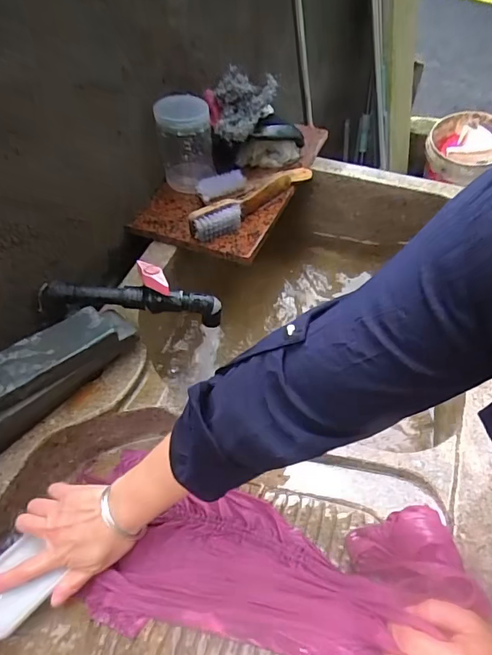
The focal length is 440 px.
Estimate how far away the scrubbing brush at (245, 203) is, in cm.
70.5
